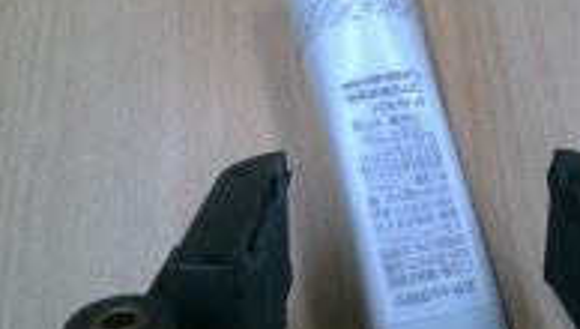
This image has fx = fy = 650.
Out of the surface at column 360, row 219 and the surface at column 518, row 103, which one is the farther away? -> surface at column 518, row 103
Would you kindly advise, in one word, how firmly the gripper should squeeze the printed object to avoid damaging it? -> Gently
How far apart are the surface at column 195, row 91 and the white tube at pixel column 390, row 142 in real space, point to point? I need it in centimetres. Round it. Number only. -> 5
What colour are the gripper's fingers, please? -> Black
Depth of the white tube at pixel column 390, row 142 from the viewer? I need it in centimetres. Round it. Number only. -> 10
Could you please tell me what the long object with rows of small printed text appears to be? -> It appears to be a glue stick or a similar tube-shaped container with Japanese text printed on it.
